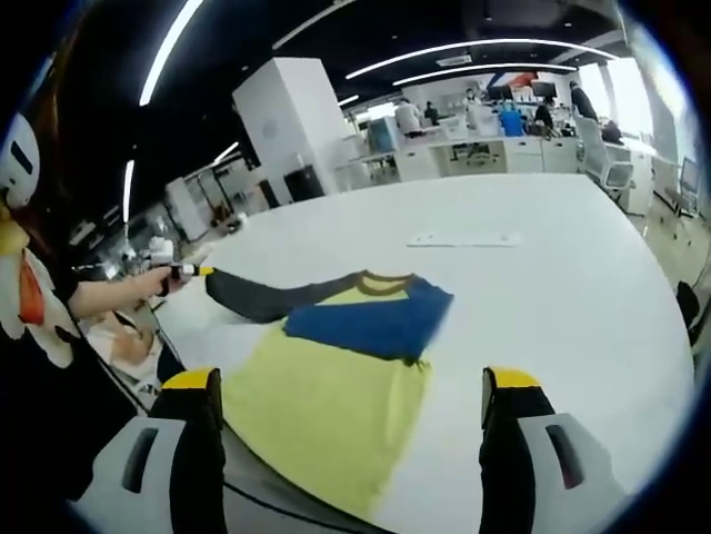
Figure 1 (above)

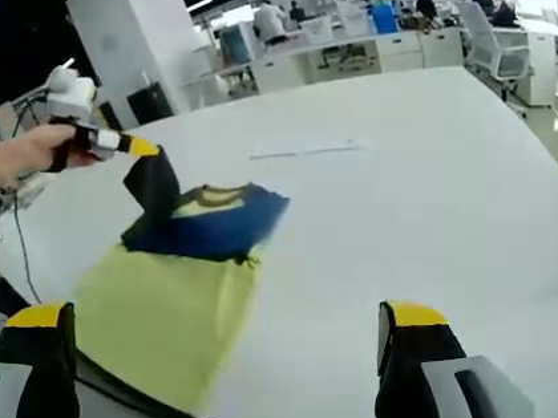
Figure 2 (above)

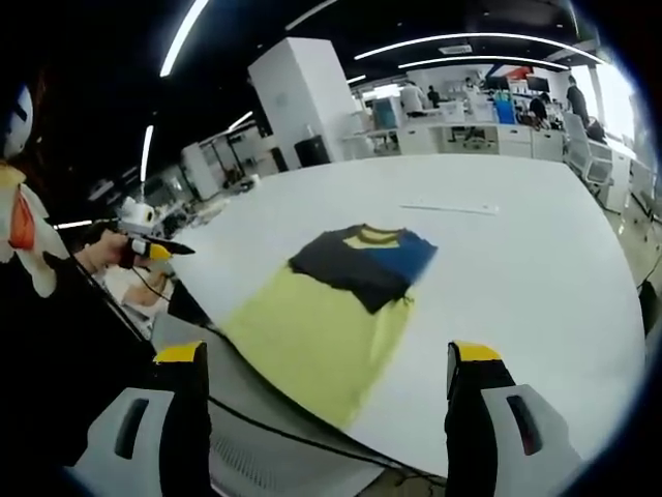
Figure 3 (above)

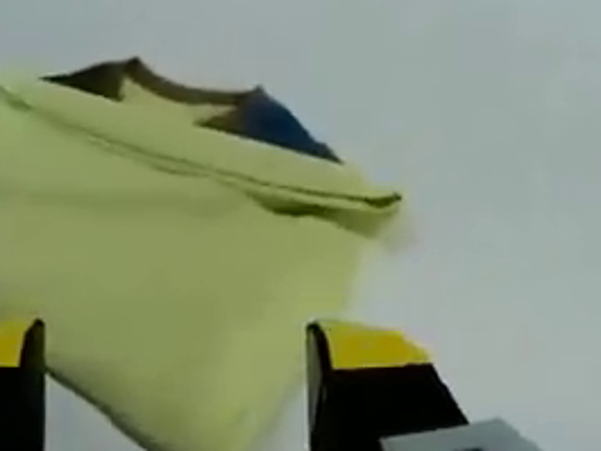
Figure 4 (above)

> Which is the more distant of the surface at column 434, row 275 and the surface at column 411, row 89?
The surface at column 411, row 89
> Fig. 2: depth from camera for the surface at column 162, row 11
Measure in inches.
About 98.4 in
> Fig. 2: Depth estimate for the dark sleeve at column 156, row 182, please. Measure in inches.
About 15.4 in
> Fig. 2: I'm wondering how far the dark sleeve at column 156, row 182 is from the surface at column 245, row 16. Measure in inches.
About 214.8 in
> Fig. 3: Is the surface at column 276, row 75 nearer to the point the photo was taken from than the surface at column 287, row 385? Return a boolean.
False
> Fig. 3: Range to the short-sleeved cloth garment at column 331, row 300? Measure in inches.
About 16.7 in
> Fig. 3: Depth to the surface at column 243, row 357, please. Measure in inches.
About 14.5 in
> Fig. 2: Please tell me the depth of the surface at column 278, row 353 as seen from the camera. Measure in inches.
About 11.5 in
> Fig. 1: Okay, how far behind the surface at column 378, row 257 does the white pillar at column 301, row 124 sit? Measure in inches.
About 74.5 in
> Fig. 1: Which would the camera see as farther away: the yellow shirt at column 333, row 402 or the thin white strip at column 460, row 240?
The thin white strip
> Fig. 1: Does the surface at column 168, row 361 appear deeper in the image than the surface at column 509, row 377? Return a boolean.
True
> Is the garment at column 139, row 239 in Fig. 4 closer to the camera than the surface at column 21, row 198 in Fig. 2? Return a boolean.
True
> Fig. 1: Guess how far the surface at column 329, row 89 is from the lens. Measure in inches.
About 110.5 in
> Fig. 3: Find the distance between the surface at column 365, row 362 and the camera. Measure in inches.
About 11.4 in
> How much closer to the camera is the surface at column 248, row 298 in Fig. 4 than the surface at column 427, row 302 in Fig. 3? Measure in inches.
3.7 in
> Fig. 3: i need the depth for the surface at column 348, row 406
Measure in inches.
About 9.5 in
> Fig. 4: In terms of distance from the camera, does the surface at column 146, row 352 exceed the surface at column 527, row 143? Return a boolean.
False
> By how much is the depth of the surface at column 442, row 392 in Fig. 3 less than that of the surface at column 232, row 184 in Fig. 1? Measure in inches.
203.8 in
